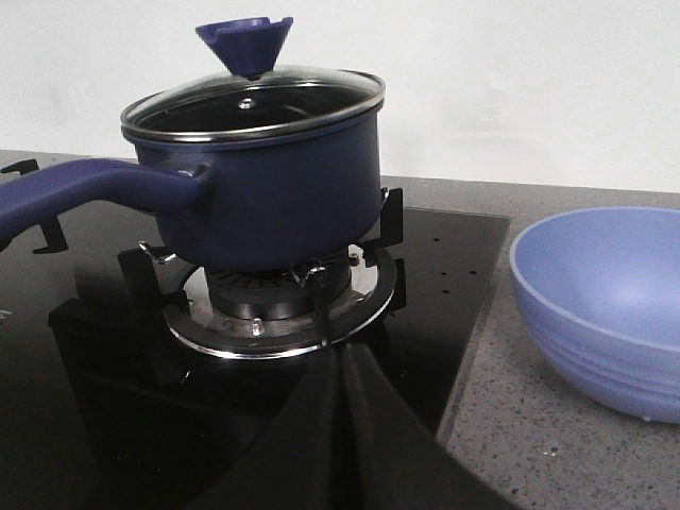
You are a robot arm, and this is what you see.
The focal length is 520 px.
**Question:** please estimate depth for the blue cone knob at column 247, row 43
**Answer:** ~12.3 inches.

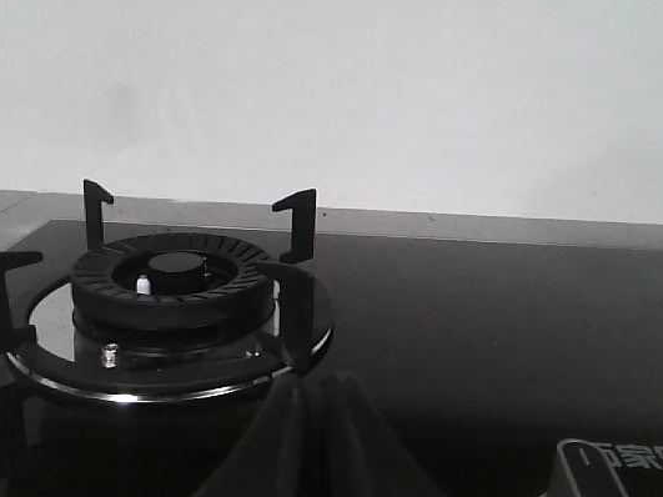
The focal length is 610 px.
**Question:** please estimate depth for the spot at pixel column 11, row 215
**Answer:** ~21.6 inches.

